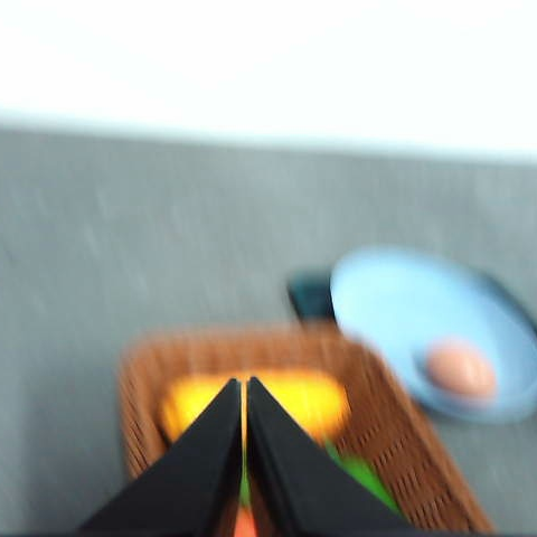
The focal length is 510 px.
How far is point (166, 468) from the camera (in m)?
0.08
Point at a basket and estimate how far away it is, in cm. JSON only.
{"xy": [393, 449], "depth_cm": 35.1}
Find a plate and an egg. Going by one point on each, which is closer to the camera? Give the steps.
Plate: at (404, 308), depth ≈ 54.0 cm
Egg: at (460, 370), depth ≈ 42.7 cm
Comparison: 42.7 < 54.0
Closer to the camera: egg
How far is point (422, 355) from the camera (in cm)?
48.6
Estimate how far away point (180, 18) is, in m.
0.68
